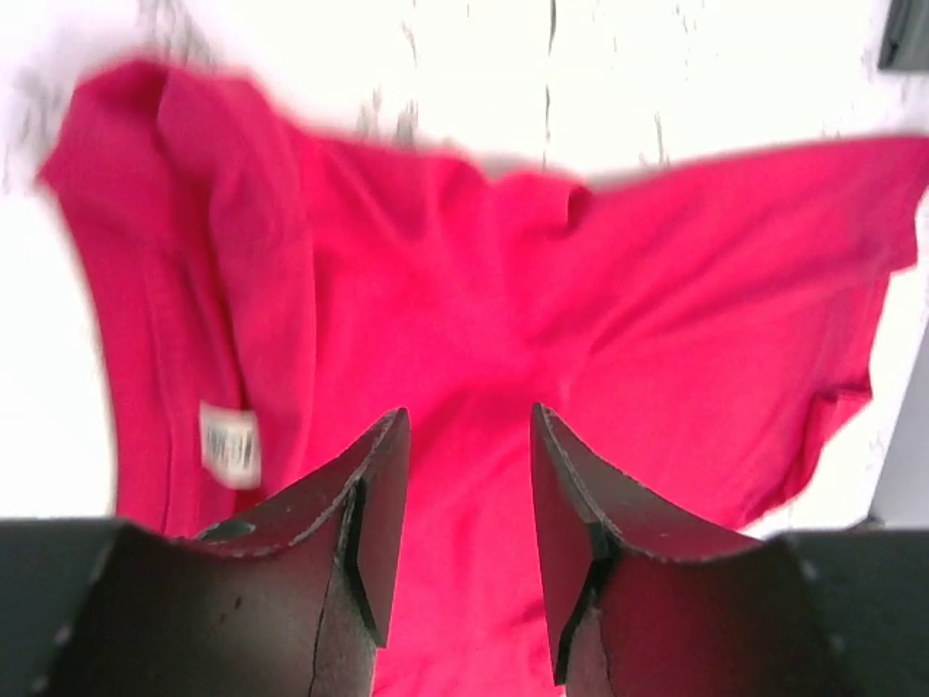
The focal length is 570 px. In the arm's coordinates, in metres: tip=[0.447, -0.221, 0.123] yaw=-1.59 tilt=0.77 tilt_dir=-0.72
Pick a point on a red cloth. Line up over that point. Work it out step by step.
Red cloth: pixel (308, 279)
Where the gripper would land: (341, 334)
Gap right in the picture ≈ -0.019 m
Gap up in the picture ≈ 0.029 m
Picture right, in the arm's axes = (cos(yaw), sin(yaw)) = (cos(-1.59), sin(-1.59)) = (-0.019, -1.000)
Picture up, in the arm's axes = (-sin(yaw), cos(yaw)) = (1.000, -0.019)
Move = gap right × picture right + gap up × picture up = -0.019 × (-0.019, -1.000) + 0.029 × (1.000, -0.019) = (0.029, 0.018) m
Goal = tip + move = (0.447, -0.221) + (0.029, 0.018) = (0.476, -0.203) m
Distance to move = √(0.029² + 0.018²) = 0.034 m
Lined up to begin with (within 0.02 m)? 0.034 ≥ 0.02, so no
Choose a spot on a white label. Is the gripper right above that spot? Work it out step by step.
White label: pixel (230, 450)
Where the gripper would land: (341, 334)
Gap right in the picture ≈ -0.048 m
Gap up in the picture ≈ -0.035 m
Picture right, in the arm's axes = (cos(yaw), sin(yaw)) = (cos(-1.59), sin(-1.59)) = (-0.019, -1.000)
Picture up, in the arm's axes = (-sin(yaw), cos(yaw)) = (1.000, -0.019)
Move = gap right × picture right + gap up × picture up = -0.048 × (-0.019, -1.000) + (-0.035) × (1.000, -0.019) = (-0.034, 0.049) m
Goal = tip + move = (0.447, -0.221) + (-0.034, 0.049) = (0.413, -0.172) m
Distance to move = √((-0.034)² + 0.049²) = 0.060 m
Lined up (within 0.02 m)? 0.060 ≥ 0.02, so no
